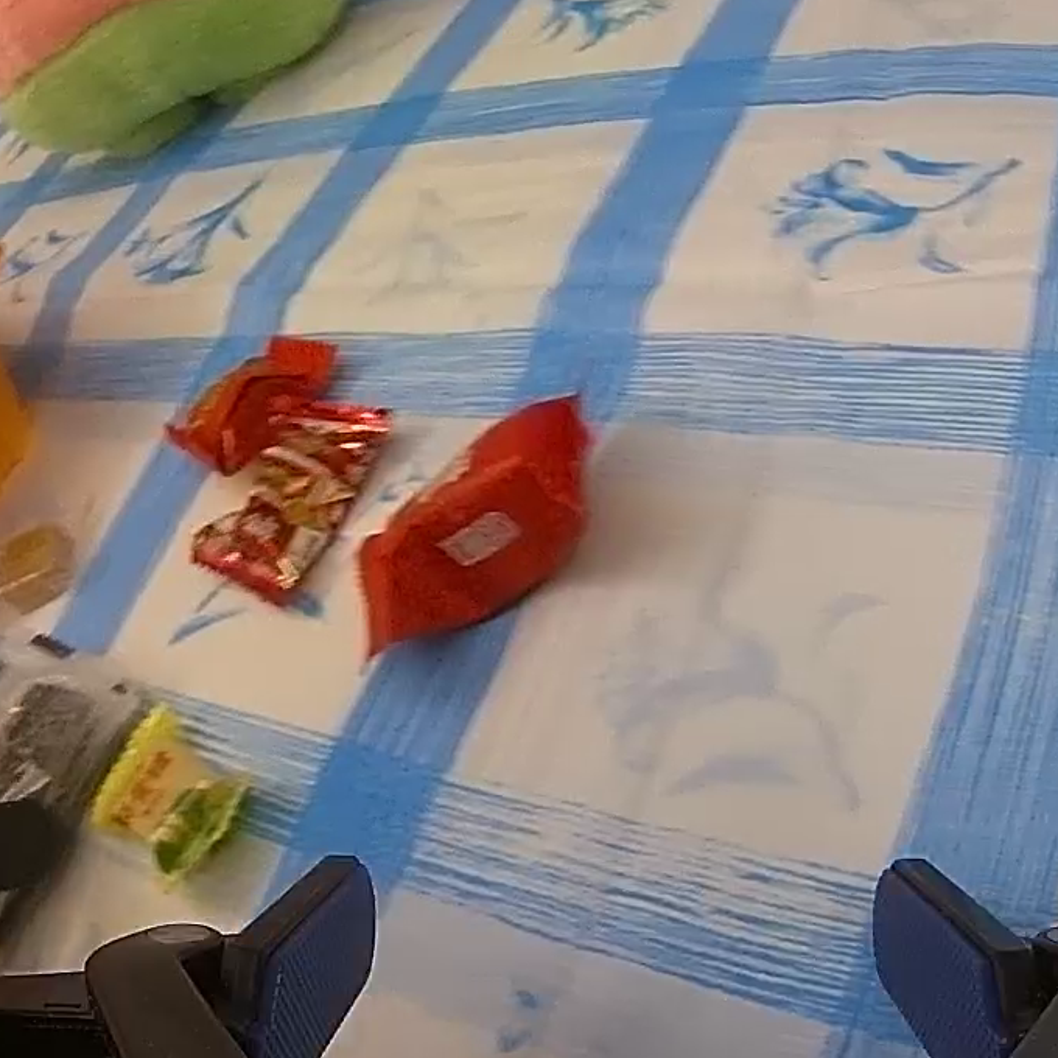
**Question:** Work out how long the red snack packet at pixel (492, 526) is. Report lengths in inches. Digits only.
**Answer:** 2

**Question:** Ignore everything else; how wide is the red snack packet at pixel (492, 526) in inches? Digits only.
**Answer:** 1

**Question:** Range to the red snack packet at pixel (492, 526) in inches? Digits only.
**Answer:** 9

